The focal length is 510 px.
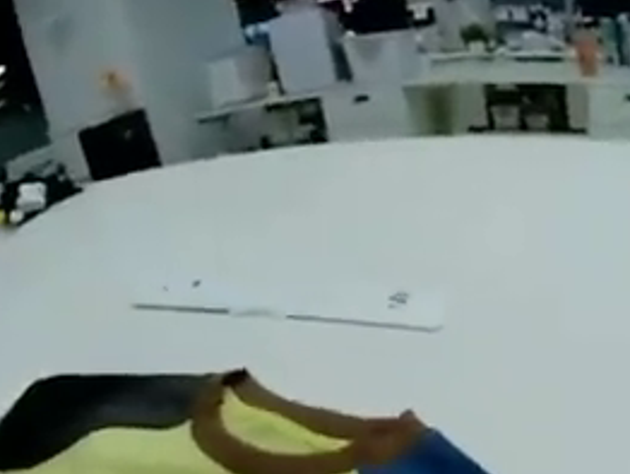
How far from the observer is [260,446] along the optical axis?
0.823 feet

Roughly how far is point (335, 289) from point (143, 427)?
19.2 cm

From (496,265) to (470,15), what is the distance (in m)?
5.300

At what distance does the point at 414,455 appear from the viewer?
22.0 cm

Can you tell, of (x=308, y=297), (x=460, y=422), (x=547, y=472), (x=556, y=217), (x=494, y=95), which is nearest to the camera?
(x=547, y=472)

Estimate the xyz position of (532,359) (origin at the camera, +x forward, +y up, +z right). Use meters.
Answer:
(0.283, -0.068, 0.132)

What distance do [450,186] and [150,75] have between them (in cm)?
249.8

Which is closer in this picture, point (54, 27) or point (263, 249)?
point (263, 249)

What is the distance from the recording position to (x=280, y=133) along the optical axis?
3365mm

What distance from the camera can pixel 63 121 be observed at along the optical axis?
118.97 inches

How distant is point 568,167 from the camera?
63.6cm

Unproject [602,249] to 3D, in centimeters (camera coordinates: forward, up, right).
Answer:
(40.1, 0.3, 25.1)

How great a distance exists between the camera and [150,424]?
0.932 ft

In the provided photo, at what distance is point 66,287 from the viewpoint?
23.10 inches

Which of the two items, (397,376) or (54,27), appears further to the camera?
(54,27)

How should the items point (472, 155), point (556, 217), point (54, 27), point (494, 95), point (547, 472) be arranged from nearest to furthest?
point (547, 472), point (556, 217), point (472, 155), point (54, 27), point (494, 95)

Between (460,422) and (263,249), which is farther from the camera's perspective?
(263,249)

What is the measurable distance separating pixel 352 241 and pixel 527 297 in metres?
0.198

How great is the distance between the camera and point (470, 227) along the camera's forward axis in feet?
1.603

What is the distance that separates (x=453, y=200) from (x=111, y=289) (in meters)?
0.393

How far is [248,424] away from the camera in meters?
0.269

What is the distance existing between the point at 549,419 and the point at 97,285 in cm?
50.1

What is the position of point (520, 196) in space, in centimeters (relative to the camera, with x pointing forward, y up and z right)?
(55.0, 5.6, 23.0)
